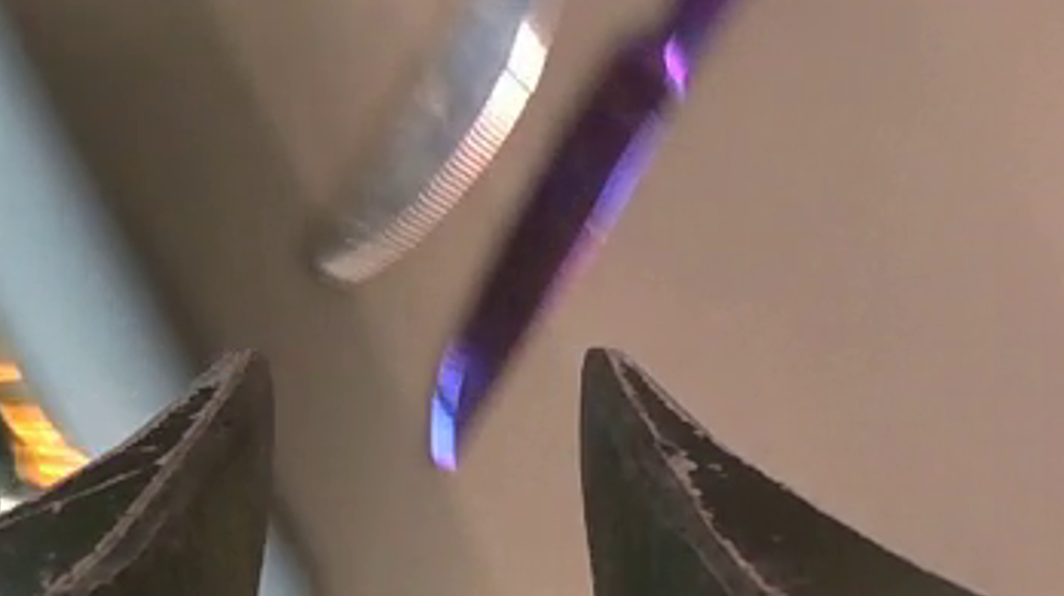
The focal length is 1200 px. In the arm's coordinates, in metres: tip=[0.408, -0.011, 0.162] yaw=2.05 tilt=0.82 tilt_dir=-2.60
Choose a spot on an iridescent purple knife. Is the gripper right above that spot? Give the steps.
Iridescent purple knife: pixel (573, 203)
Spot straight below the gripper: (475, 263)
Gap right in the image ≈ 0.023 m
Gap up in the image ≈ 0.015 m
Image right, in the arm's axes = (cos(yaw), sin(yaw)) = (cos(2.05), sin(2.05)) = (-0.461, 0.887)
Image up, in the arm's axes = (-sin(yaw), cos(yaw)) = (-0.887, -0.461)
Move = gap right × image right + gap up × image up = 0.023 × (-0.461, 0.887) + 0.015 × (-0.887, -0.461) = (-0.024, 0.013) m
Goal = tip + move = (0.408, -0.011) + (-0.024, 0.013) = (0.384, 0.002) m
Length of the move = √((-0.024)² + 0.013²) = 0.027 m
Lined up (within 0.02 m)? 0.027 ≥ 0.02, so no
